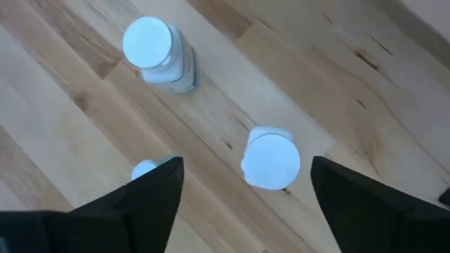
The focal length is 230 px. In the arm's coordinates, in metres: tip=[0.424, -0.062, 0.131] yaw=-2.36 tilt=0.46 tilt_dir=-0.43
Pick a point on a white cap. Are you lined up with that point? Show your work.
White cap: at (148, 36)
Where the gripper would land: (256, 160)
Gap right in the image ≈ -0.079 m
Gap up in the image ≈ 0.092 m
Image right, in the arm's axes = (cos(yaw), sin(yaw)) = (cos(-2.36), sin(-2.36)) = (-0.710, -0.704)
Image up, in the arm's axes = (-sin(yaw), cos(yaw)) = (0.704, -0.710)
Move = gap right × image right + gap up × image up = -0.079 × (-0.710, -0.704) + 0.092 × (0.704, -0.710) = (0.121, -0.010) m
Goal = tip + move = (0.424, -0.062) + (0.121, -0.010) = (0.545, -0.072) m
Distance to move = √(0.121² + (-0.010)²) = 0.121 m
Lined up (within 0.02 m)? 0.121 ≥ 0.02, so no
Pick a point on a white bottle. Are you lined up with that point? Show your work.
White bottle: at (158, 50)
Where the gripper would land: (256, 160)
Gap right in the image ≈ -0.071 m
Gap up in the image ≈ 0.082 m
Image right, in the arm's axes = (cos(yaw), sin(yaw)) = (cos(-2.36), sin(-2.36)) = (-0.710, -0.704)
Image up, in the arm's axes = (-sin(yaw), cos(yaw)) = (0.704, -0.710)
Move = gap right × image right + gap up × image up = -0.071 × (-0.710, -0.704) + 0.082 × (0.704, -0.710) = (0.108, -0.008) m
Goal = tip + move = (0.424, -0.062) + (0.108, -0.008) = (0.532, -0.070) m
Distance to move = √(0.108² + (-0.008)²) = 0.108 m
Lined up (within 0.02 m)? 0.108 ≥ 0.02, so no
